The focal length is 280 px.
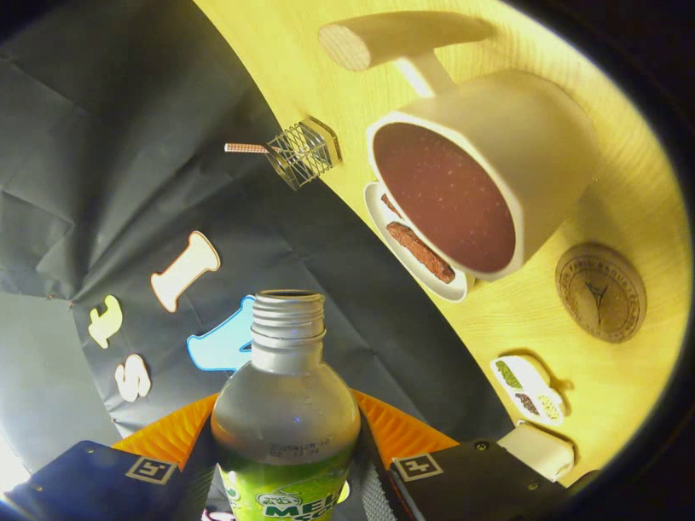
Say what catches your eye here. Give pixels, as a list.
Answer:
- small dish (404, 255)
- round brown coaster (600, 292)
- white cup (483, 179)
- yellow wooden table (260, 43)
- small wire rack (302, 152)

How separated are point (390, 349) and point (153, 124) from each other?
0.916 meters

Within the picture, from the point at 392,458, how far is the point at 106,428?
1.411 metres

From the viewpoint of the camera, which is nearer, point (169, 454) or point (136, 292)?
point (169, 454)

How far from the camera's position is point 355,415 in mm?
99

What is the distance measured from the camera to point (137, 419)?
652 mm

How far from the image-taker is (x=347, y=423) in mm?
92

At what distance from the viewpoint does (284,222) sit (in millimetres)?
736

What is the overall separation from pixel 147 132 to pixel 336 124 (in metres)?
0.621

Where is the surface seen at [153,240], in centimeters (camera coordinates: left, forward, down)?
(68.7, 83.4, -10.2)

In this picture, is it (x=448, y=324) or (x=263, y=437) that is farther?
(x=448, y=324)

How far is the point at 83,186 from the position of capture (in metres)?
0.562

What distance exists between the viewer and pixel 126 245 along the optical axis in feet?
2.706

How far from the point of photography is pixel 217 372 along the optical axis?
64.8cm

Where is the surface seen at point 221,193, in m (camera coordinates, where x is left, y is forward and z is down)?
(0.398, 0.823, -0.262)

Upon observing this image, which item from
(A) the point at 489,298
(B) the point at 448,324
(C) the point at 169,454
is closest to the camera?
(C) the point at 169,454

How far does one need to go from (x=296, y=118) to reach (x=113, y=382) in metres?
1.222

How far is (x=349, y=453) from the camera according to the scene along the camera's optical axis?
3.57 inches
